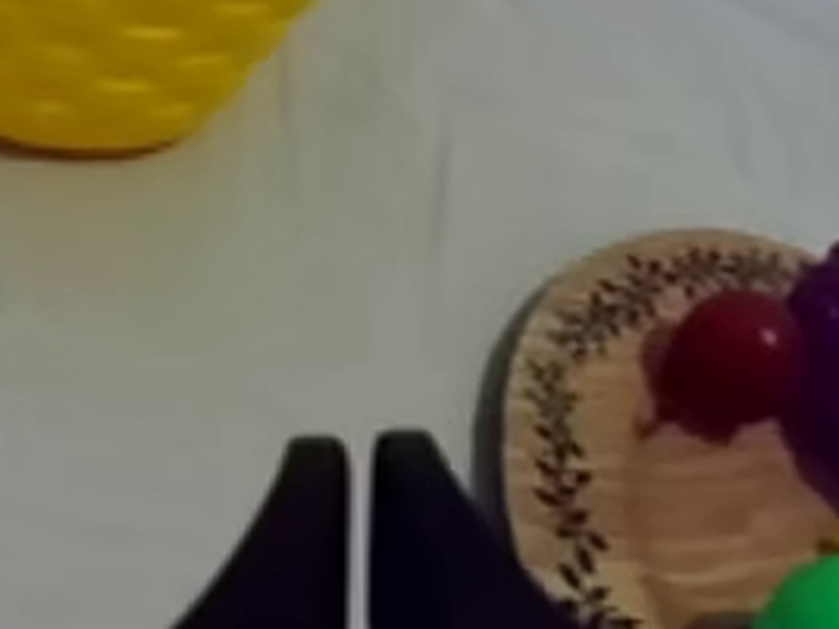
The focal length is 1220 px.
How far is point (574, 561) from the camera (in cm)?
35.9
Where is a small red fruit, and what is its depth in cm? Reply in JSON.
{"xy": [727, 373], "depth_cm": 42.2}
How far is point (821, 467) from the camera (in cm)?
44.7
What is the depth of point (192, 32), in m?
0.380
